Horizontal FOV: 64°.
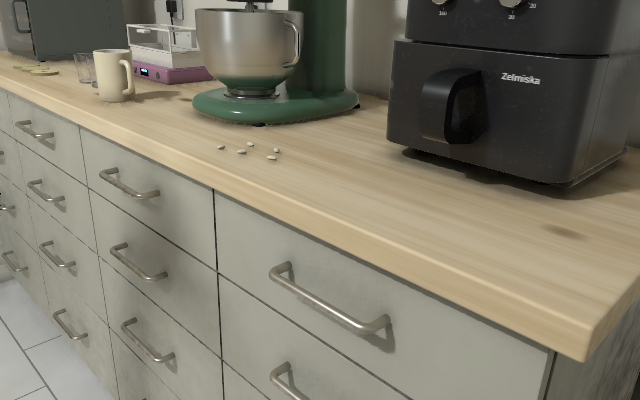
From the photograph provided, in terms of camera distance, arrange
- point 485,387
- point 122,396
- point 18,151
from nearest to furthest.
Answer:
point 485,387, point 122,396, point 18,151

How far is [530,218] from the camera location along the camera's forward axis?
563 mm

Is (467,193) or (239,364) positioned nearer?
(467,193)

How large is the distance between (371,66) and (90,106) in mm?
628

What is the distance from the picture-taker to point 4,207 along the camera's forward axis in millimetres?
1640

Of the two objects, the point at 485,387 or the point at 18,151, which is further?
the point at 18,151

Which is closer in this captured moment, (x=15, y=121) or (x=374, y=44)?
(x=374, y=44)

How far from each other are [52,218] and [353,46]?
925mm

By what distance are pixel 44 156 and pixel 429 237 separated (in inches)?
44.98

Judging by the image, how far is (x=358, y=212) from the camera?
1.851ft

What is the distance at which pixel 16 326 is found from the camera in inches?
70.95

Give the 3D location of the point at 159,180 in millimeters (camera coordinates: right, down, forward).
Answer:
(-274, -33, 870)

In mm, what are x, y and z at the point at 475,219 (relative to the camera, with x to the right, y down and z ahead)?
(170, 21, 556)

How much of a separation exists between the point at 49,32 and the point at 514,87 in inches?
58.76

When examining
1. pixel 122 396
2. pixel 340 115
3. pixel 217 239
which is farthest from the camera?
pixel 122 396

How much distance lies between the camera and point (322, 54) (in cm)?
103.4

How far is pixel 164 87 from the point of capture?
4.089ft

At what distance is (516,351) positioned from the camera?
45.2 cm

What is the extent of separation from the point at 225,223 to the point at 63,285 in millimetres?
965

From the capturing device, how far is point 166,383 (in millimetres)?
1080

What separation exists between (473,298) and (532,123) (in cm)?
25.1

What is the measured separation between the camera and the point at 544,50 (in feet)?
1.844

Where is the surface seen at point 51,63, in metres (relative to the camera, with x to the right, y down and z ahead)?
(-0.828, -0.421, 1.571)
